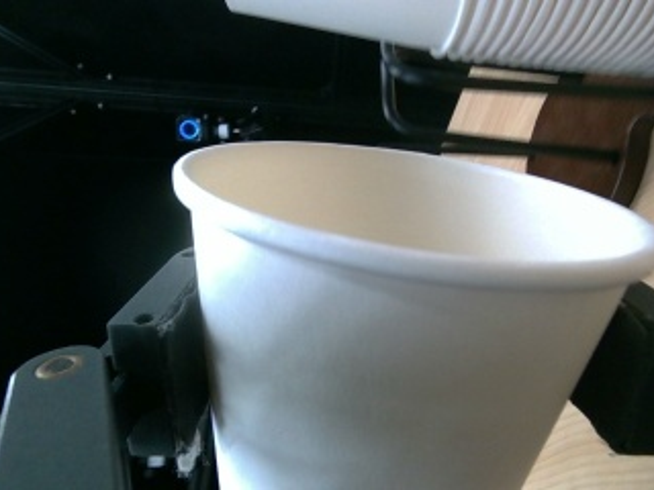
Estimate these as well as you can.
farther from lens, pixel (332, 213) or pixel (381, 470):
pixel (332, 213)
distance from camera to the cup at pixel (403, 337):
5 centimetres
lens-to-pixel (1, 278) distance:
136 centimetres
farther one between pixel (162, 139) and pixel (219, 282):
pixel (162, 139)
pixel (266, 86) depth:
142 centimetres
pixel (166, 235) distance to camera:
148 centimetres
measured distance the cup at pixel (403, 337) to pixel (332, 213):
6 centimetres
